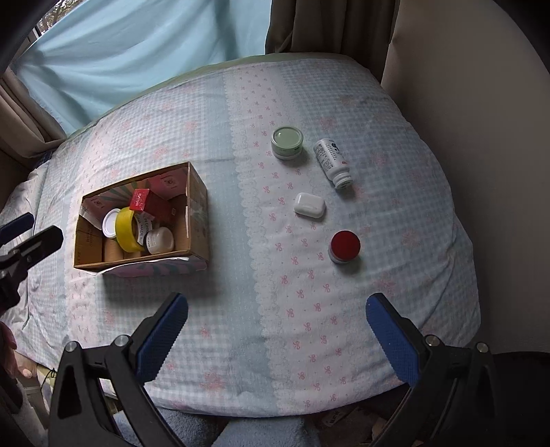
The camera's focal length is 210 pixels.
- measured depth of the red box near x=146, y=202: 12 in
- object width the dark red lid near x=344, y=244: 2 in
- the red box near x=146, y=202 → the dark red lid near x=344, y=244 length: 14 in
